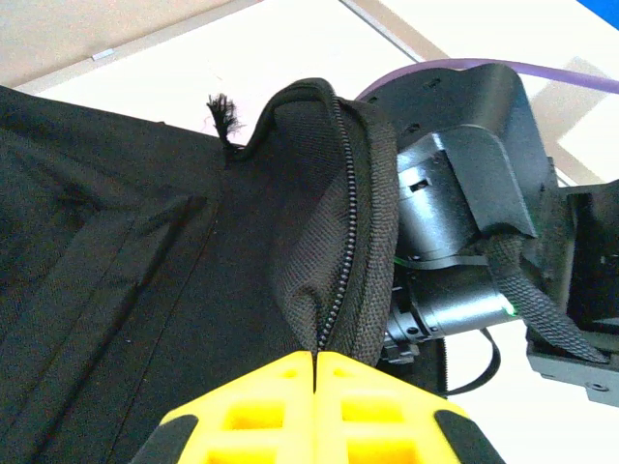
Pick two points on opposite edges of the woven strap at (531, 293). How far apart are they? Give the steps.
Real size ≈ 5.0 cm
Edge pixels: (492, 237), (574, 355)
Apparent size = √((574 − 492)² + (355 − 237)²) = 144 px
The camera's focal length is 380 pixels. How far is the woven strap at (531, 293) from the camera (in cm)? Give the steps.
Depth = focal length × real size / apparent size = 380 × 5.0 / 144 = 13.2 cm
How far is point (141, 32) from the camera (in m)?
0.44
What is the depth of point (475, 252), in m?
0.14
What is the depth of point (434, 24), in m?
0.56
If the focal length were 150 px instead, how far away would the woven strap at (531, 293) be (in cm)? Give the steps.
Depth = focal length × real size / apparent size = 150 × 5.0 / 144 = 5.2 cm
